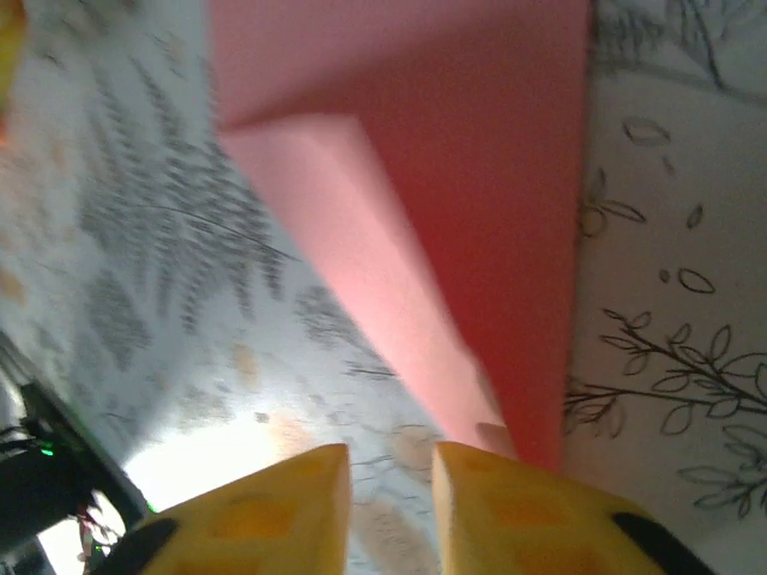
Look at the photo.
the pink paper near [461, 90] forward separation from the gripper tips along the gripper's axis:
2.1 cm.
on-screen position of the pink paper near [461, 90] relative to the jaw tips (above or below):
Above.
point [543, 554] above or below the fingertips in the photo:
Below.
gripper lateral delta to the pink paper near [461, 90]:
Right: 1.2 cm.
